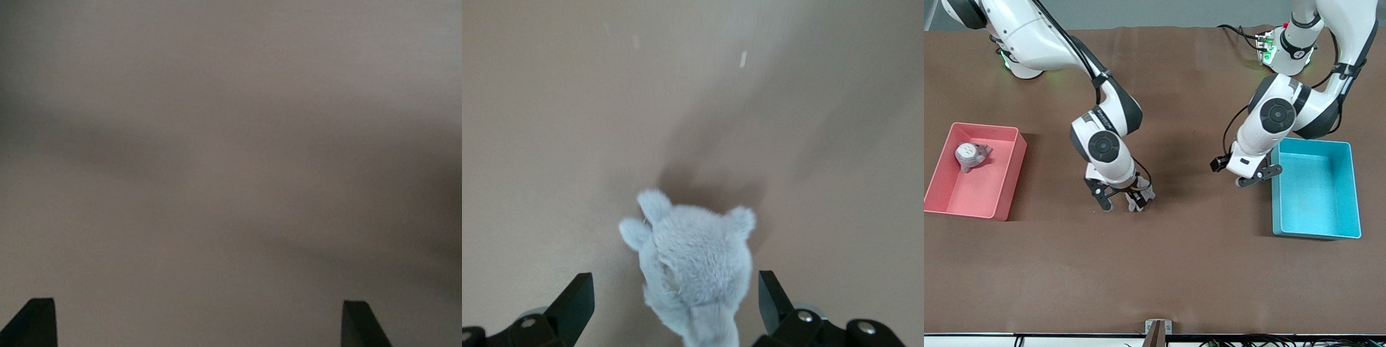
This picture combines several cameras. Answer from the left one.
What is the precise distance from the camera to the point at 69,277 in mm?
321

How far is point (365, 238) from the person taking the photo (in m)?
0.314

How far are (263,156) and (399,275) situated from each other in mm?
122

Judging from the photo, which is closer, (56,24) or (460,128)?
(56,24)

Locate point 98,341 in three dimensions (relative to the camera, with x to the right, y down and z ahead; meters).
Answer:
(-0.090, 0.114, 0.336)

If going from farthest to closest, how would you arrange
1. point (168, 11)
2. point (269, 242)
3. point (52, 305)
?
point (269, 242) > point (168, 11) > point (52, 305)

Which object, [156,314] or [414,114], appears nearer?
[414,114]

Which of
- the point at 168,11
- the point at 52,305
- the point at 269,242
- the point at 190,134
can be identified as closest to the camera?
the point at 52,305

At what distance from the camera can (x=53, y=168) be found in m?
0.298

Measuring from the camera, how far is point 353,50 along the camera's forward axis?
277 millimetres

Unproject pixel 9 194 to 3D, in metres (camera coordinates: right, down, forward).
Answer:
(-0.138, 0.013, 0.303)

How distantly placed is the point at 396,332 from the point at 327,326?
48 mm

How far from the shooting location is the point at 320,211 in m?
0.308

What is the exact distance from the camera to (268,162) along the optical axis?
0.978 ft

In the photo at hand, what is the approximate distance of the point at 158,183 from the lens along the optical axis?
11.87 inches

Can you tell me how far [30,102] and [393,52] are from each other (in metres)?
0.215

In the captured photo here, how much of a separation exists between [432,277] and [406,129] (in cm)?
10.4

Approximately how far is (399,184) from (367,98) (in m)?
0.059

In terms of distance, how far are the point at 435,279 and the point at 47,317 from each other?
26.0 centimetres

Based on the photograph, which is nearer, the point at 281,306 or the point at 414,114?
the point at 414,114

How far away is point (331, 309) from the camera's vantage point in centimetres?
33.1

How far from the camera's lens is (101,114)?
288 mm

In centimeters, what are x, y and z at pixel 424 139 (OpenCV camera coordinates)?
(11.8, -2.1, 29.5)
